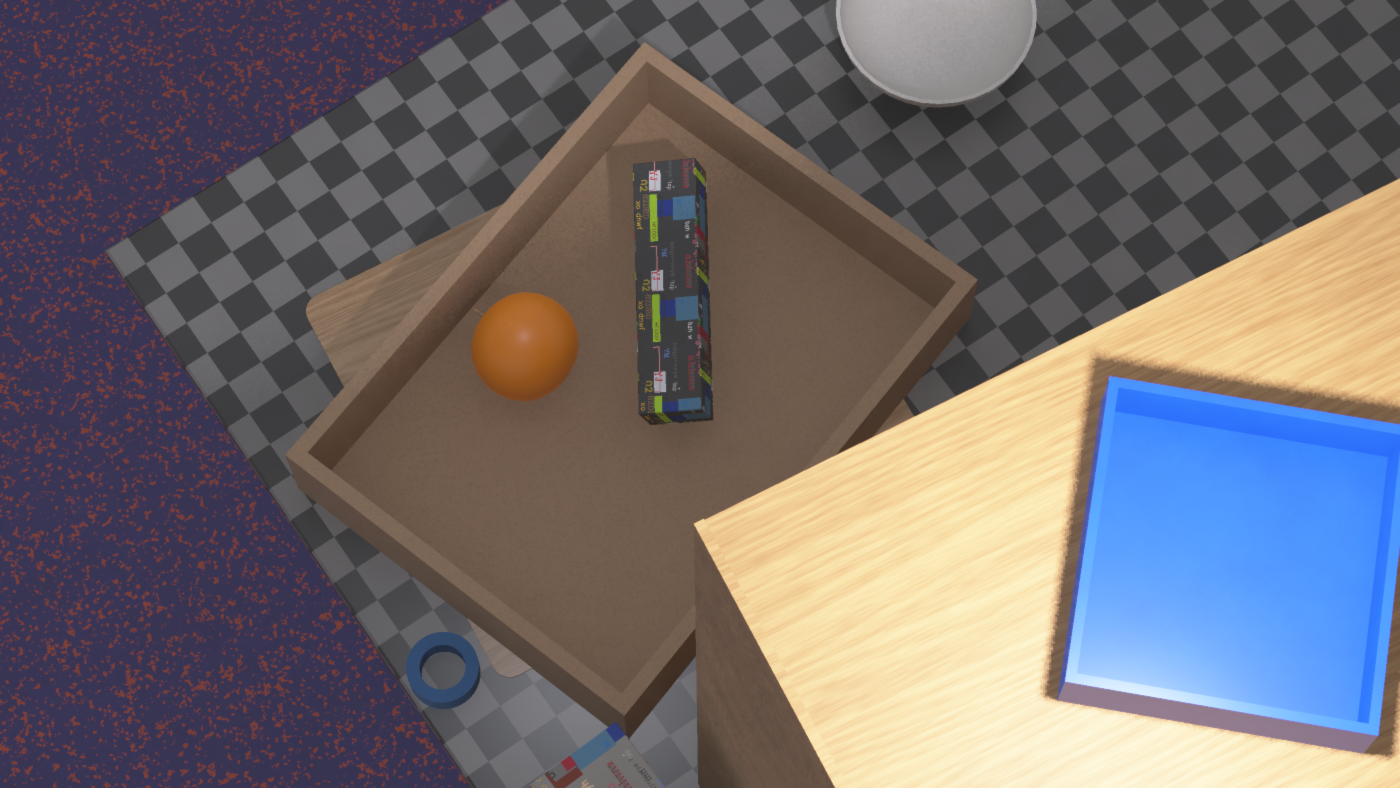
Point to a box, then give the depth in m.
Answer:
(672, 292), 2.299 m

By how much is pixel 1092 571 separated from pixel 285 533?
5.067ft

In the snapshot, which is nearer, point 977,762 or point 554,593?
point 977,762

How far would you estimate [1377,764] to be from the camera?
1.63 metres

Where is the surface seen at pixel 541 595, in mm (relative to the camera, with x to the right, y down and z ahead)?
(-112, 142, 2286)

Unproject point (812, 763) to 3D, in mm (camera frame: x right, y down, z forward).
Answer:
(58, 189, 1662)

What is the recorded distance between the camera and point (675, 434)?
2326mm

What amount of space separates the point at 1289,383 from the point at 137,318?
5.559 ft

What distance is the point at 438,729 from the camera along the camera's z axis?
2257 millimetres

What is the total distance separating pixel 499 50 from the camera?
7.975 feet

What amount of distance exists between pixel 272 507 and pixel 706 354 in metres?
0.90

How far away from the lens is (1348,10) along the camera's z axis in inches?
96.06

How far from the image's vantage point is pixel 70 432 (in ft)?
10.23

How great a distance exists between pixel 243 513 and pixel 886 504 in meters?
1.51

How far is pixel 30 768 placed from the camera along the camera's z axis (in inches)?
118.46

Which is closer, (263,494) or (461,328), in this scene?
(461,328)

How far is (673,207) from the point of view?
231.3 cm

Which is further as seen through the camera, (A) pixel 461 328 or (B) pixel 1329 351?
(A) pixel 461 328
